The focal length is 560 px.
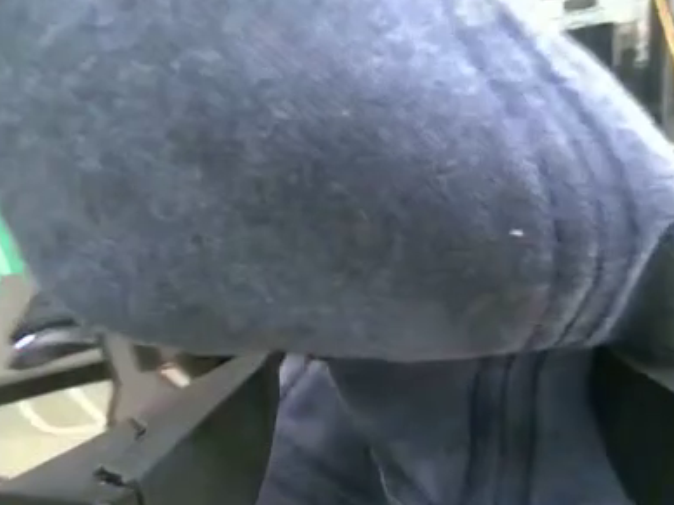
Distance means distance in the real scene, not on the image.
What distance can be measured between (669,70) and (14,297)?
4602mm

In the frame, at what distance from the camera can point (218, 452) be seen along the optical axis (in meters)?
0.078

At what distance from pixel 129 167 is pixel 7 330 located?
1197 mm

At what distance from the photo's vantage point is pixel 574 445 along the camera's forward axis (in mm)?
106

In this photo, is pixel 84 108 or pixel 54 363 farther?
pixel 54 363

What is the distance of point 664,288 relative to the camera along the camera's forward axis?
0.081m

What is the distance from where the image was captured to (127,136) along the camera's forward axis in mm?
74

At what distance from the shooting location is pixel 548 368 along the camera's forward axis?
0.101 m

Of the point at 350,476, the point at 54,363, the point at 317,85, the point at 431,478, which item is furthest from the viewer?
the point at 54,363

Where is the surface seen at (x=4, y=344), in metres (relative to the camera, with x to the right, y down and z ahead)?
(-0.579, 0.163, 1.045)

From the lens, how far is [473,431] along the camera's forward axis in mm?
108

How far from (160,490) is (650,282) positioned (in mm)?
71

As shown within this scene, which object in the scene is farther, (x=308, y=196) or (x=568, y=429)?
(x=568, y=429)

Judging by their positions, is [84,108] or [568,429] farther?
[568,429]

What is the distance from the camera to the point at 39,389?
948 millimetres

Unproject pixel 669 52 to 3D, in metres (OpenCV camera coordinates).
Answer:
(2.549, -1.535, 4.113)

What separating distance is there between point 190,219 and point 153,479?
0.104ft

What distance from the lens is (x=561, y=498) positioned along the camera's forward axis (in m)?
0.108

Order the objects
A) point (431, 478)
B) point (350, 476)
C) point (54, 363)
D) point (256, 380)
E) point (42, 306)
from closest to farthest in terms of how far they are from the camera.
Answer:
point (256, 380) → point (431, 478) → point (350, 476) → point (54, 363) → point (42, 306)

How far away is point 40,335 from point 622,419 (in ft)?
3.401

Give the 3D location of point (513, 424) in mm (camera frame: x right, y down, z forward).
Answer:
(34, 33, 105)

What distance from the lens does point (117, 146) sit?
0.244ft

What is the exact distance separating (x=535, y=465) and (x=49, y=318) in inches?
43.19
